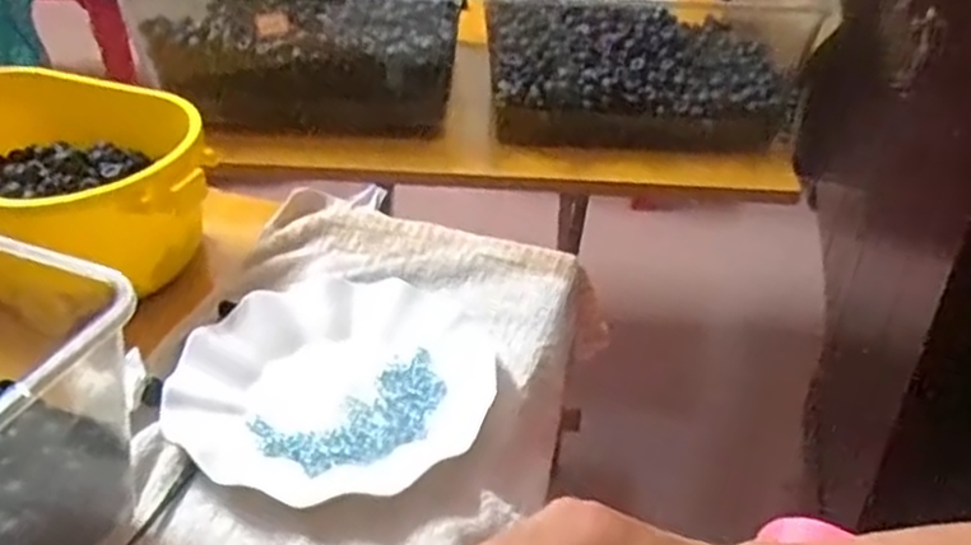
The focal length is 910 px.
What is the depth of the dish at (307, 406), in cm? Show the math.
Edges: (162, 391), (496, 391)
Physical size ≈ 20.0 cm
Size in the image = 496 - 162 = 334 px
Distance from the camera = focal length * physical size / size in the image = 910 * 20.0 / 334 = 54.5 cm
